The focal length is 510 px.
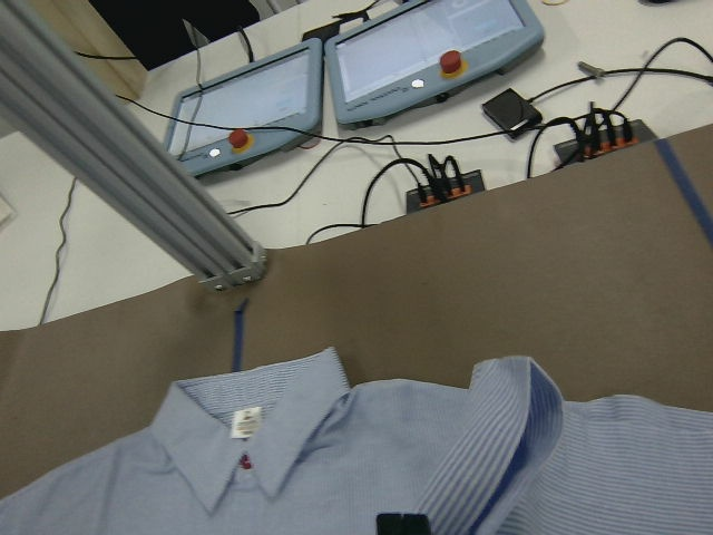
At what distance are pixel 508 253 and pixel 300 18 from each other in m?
0.77

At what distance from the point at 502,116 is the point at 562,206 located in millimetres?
249

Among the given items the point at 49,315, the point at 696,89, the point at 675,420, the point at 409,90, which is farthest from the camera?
the point at 49,315

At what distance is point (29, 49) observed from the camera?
0.991 ft

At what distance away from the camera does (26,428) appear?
20.83 inches

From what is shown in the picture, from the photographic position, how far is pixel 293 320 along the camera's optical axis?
473 millimetres

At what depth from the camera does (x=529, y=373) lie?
0.716 ft

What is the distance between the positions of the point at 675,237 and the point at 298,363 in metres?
0.31

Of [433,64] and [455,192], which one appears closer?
[455,192]

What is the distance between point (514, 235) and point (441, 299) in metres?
0.08

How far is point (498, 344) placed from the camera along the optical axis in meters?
0.39

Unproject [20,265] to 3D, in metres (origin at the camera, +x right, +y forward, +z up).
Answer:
(-0.588, 0.896, 0.000)

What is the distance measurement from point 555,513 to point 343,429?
6.36 inches

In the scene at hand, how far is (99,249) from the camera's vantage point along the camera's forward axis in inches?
32.86

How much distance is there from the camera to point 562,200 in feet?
1.42

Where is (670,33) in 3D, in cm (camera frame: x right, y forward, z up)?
(37.7, 61.9, 28.0)

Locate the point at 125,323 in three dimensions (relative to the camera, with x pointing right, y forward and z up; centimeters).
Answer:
(-25.1, 55.5, -6.2)

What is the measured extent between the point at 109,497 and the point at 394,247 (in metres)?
0.33

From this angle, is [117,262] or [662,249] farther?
[117,262]

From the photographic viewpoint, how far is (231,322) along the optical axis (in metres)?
0.50

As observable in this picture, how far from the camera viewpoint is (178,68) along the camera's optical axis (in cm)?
106.6

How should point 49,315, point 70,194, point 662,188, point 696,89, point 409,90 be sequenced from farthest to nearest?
point 70,194
point 49,315
point 409,90
point 696,89
point 662,188

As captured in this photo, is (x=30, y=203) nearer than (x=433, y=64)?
No
